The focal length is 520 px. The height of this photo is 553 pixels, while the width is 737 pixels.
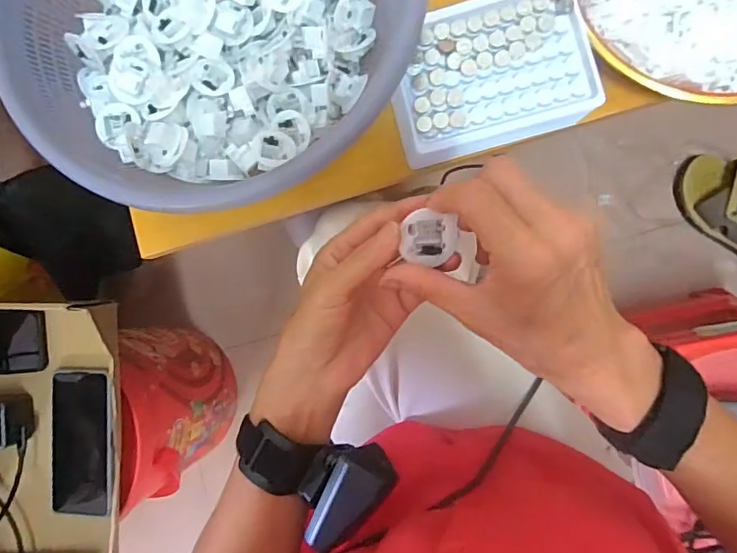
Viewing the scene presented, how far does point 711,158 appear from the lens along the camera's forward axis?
2.842 ft

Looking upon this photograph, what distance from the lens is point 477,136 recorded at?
38.0 centimetres

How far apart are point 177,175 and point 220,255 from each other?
0.524m

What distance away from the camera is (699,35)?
1.270 ft

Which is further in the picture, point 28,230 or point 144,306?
point 144,306

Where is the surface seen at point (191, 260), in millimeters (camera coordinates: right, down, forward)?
(-313, -28, 892)

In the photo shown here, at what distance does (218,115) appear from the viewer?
0.372m

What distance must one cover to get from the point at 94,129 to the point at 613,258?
826 millimetres

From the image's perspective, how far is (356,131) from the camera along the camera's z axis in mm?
316

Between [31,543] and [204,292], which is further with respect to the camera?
[204,292]

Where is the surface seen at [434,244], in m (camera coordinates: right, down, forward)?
(0.036, -0.018, 0.295)

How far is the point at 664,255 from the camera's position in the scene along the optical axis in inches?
35.45

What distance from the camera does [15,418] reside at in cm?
58.0

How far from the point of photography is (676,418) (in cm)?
27.1

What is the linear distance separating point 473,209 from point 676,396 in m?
0.141

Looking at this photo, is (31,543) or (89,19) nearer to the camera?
(89,19)

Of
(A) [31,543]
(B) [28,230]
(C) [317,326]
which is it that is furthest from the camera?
(B) [28,230]

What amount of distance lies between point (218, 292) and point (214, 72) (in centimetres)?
58.7

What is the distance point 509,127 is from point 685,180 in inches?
25.42

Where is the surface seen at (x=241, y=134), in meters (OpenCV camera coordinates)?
(-0.097, -0.108, 0.389)

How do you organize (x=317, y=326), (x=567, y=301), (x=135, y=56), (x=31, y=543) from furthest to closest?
(x=31, y=543) > (x=135, y=56) > (x=317, y=326) > (x=567, y=301)

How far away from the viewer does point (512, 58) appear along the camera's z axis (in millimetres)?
371

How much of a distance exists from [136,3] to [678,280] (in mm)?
889
